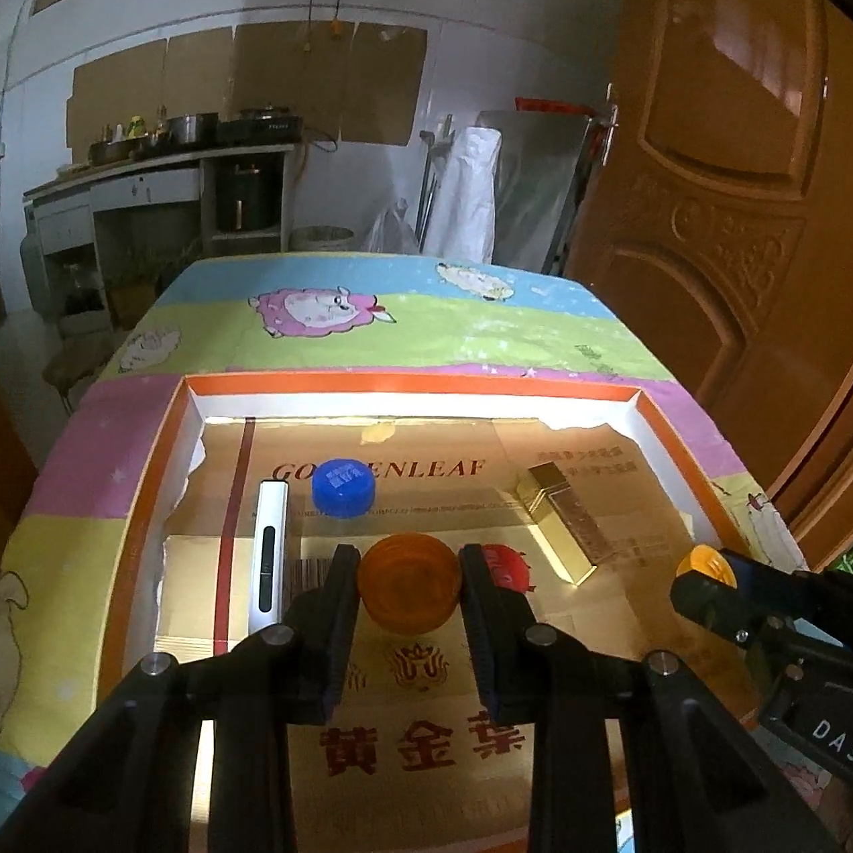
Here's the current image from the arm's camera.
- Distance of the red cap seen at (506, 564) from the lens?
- 0.163 metres
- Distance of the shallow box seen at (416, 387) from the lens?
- 0.234 metres
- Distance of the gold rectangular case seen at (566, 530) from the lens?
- 0.177 metres
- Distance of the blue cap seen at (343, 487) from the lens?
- 0.184 metres
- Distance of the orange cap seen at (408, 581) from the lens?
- 0.112 metres
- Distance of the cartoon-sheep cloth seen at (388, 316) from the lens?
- 0.350 metres
